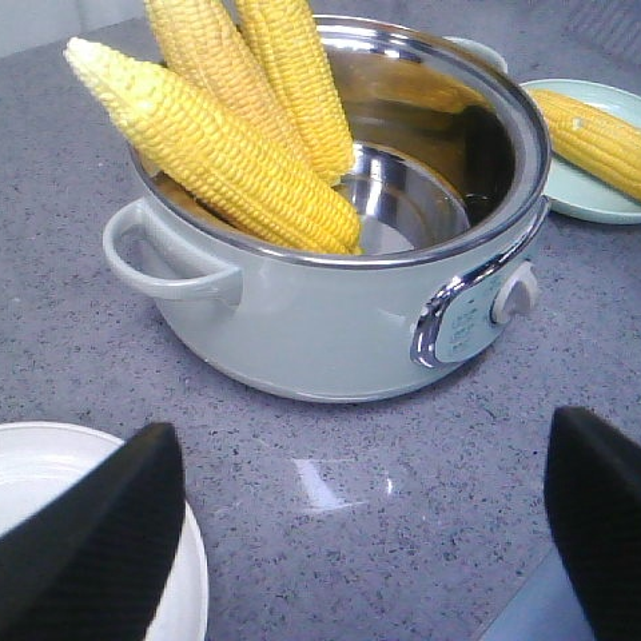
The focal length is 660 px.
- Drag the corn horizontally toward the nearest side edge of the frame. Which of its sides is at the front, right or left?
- left
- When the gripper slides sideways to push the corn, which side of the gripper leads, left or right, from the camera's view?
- left
